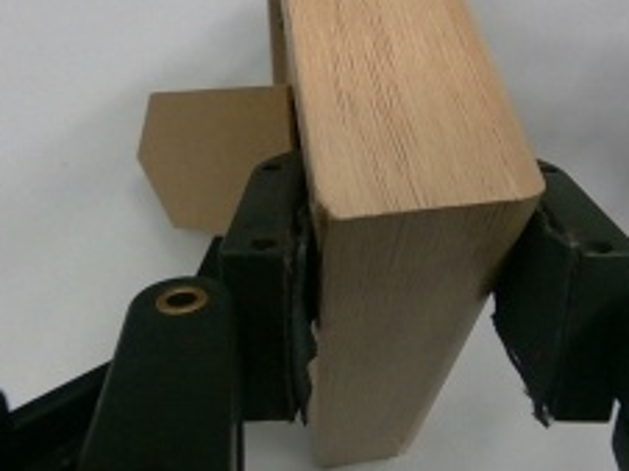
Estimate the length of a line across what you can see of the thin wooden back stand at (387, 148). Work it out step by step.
Physical span ≈ 2.6 cm
Endpoints: (307, 157), (520, 134)
Apparent span = √((520 − 307)² + (157 − 134)²) = 214 px
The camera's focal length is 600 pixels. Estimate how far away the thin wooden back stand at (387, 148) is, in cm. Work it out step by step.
Distance from the camera = focal length × physical span ÷ apparent span = 600 × 2.6 ÷ 214 = 7.3 cm
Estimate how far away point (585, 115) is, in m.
0.24
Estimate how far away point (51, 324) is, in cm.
18.5
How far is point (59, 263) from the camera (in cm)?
19.7
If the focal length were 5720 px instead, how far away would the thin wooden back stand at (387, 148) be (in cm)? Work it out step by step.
Distance from the camera = focal length × physical span ÷ apparent span = 5720 × 2.6 ÷ 214 = 69.5 cm
